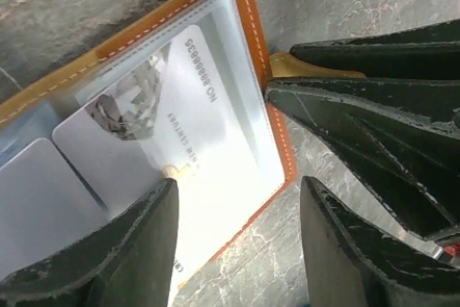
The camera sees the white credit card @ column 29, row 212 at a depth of 11.5 cm.
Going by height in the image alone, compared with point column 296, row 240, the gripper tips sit higher.
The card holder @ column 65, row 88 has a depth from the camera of 12.0 cm.
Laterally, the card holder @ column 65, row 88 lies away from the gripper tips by 4.5 cm left.
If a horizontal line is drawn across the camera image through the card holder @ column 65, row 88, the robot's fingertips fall below it.
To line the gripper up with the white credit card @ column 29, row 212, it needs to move 5.3 cm left.
